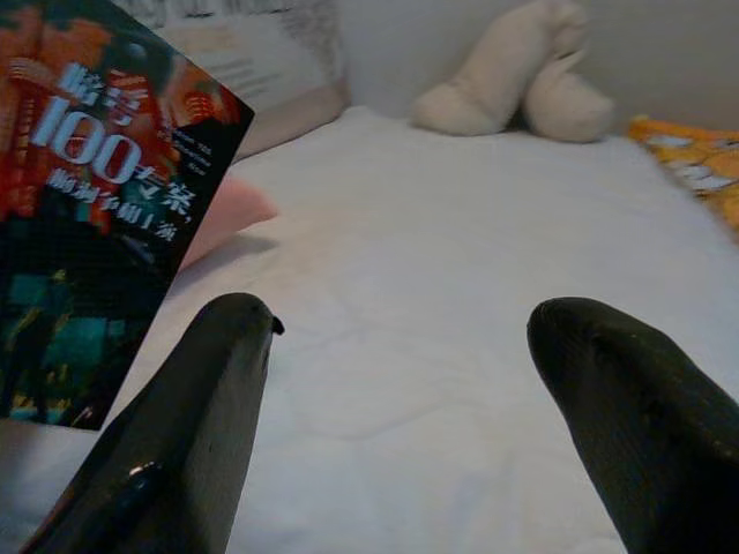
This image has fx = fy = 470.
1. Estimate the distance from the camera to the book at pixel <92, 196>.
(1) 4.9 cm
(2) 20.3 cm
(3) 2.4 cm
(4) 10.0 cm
(2)
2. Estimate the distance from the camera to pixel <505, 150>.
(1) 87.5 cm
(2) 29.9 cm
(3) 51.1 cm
(1)
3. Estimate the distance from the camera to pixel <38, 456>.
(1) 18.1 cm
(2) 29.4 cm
(2)
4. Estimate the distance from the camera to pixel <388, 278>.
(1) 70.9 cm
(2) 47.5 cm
(2)
